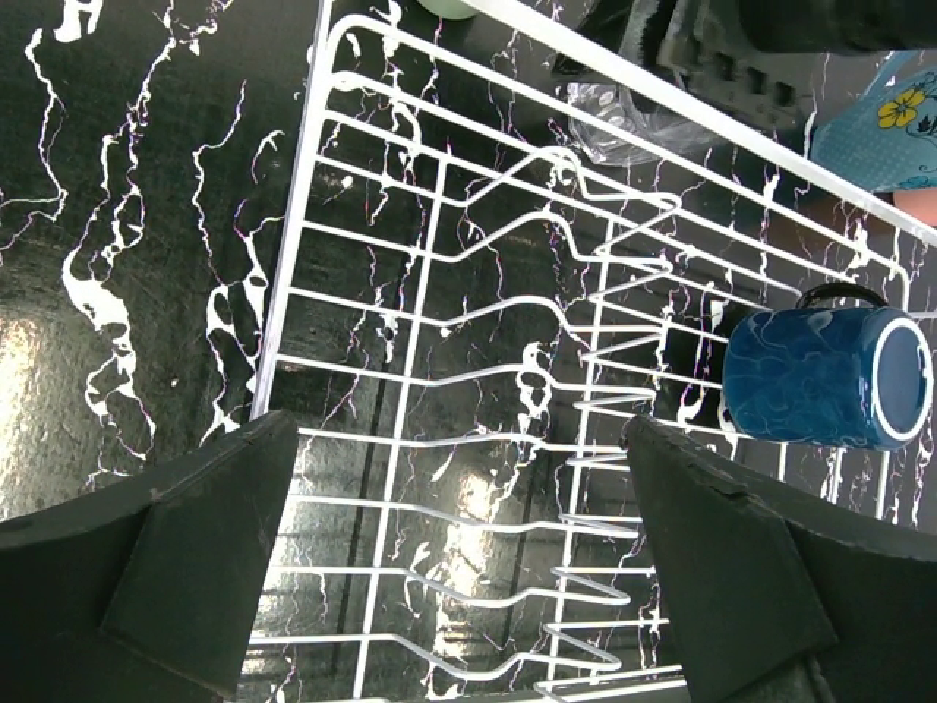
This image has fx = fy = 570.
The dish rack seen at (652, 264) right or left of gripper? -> Right.
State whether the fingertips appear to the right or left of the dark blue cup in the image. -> Left.
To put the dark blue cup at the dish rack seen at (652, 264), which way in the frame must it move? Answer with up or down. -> Up.
